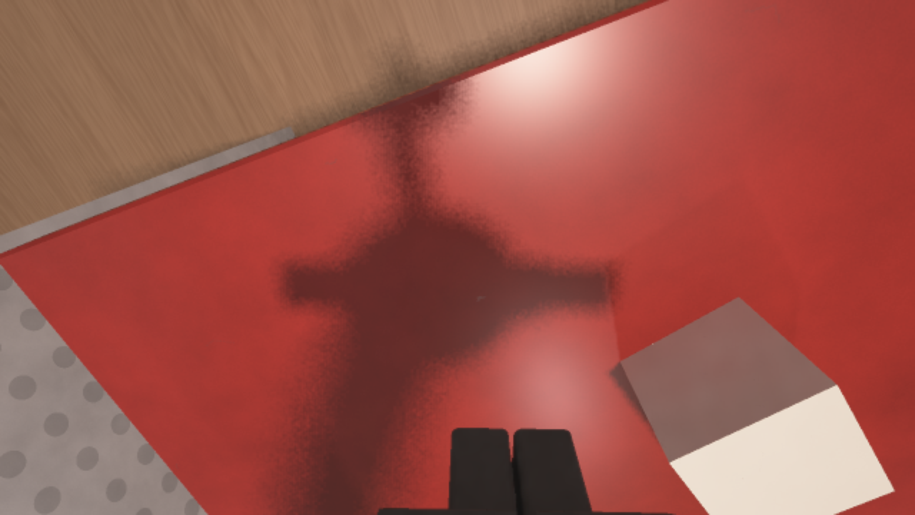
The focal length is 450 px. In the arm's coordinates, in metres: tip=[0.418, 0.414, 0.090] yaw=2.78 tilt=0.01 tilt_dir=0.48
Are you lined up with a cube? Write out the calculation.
Cube: pixel (752, 419)
Spot straight below the gripper: (491, 262)
Error right in the image ≈ 0.086 m
Error up in the image ≈ -0.032 m
Image right, in the arm's axes = (cos(yaw), sin(yaw)) = (cos(2.78), sin(2.78)) = (-0.935, 0.354)
Image up, in the arm's axes = (-sin(yaw), cos(yaw)) = (-0.354, -0.935)
Move = error right × image right + error up × image up = 0.086 × (-0.935, 0.354) + (-0.032) × (-0.354, -0.935) = (-0.069, 0.060) m
Goal = tip + move = (0.418, 0.414) + (-0.069, 0.060) = (0.349, 0.474) m
Length of the move = √((-0.069)² + 0.060²) = 0.091 m
Lined up (within 0.02 m)? 0.091 ≥ 0.02, so no
